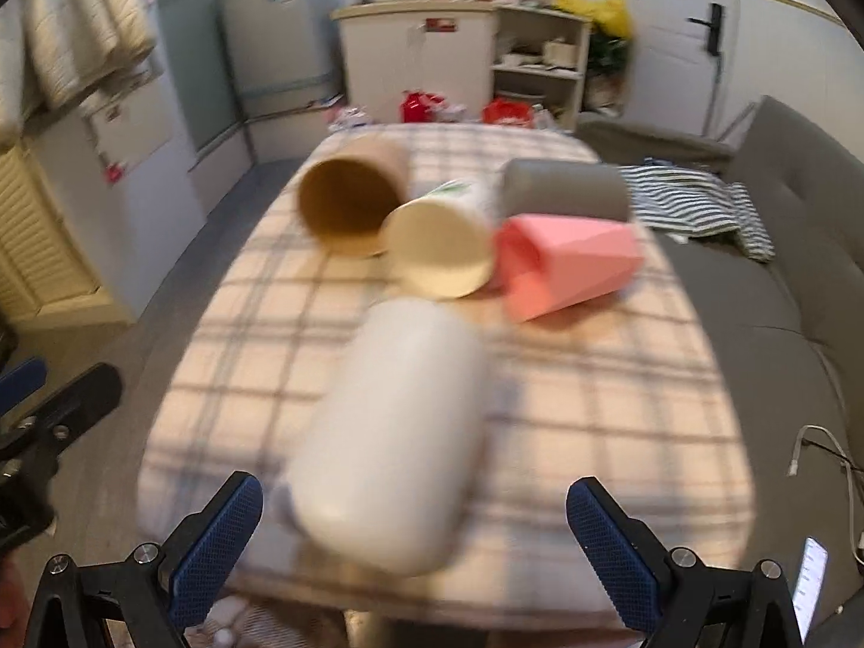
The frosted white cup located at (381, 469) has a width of 7 centimeters.
